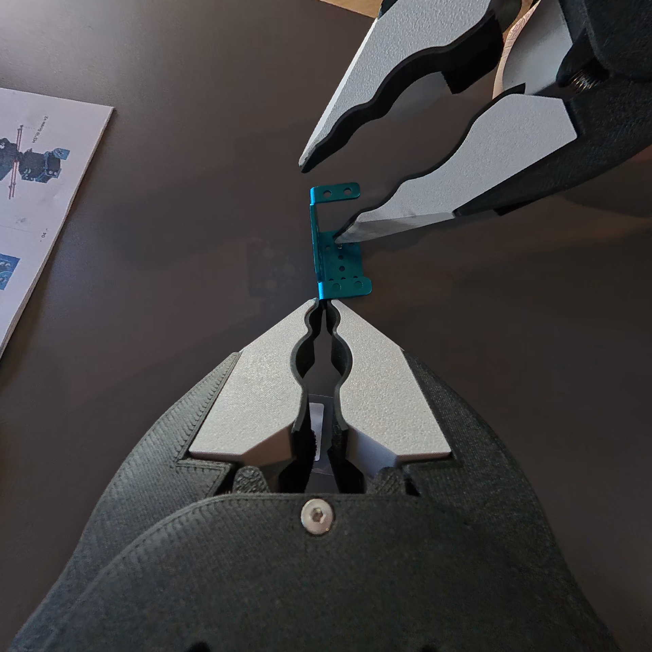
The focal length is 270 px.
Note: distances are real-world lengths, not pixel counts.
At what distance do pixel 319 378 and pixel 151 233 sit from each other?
0.474 feet

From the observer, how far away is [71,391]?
0.161 metres

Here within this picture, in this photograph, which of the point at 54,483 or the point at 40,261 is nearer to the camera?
the point at 54,483

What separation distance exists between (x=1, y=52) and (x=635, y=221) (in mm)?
466

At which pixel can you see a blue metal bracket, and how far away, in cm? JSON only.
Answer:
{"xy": [335, 257], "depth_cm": 16.1}

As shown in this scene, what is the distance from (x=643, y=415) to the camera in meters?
0.146

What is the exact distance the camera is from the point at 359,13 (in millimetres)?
204

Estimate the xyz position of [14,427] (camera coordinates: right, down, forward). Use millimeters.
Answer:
(-181, 59, 159)

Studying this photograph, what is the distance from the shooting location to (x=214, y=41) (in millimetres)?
205

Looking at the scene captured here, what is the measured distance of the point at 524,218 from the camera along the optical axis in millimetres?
169

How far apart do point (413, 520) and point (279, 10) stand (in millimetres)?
321

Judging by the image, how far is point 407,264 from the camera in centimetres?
16.7

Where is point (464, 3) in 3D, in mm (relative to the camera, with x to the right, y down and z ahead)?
(46, -108, 91)

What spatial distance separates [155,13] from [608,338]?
1.276 ft

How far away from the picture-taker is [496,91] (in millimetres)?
151

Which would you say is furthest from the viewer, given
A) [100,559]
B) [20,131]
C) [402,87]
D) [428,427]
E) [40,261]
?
[20,131]

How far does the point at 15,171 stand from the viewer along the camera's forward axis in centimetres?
19.1

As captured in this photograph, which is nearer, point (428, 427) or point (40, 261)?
point (428, 427)
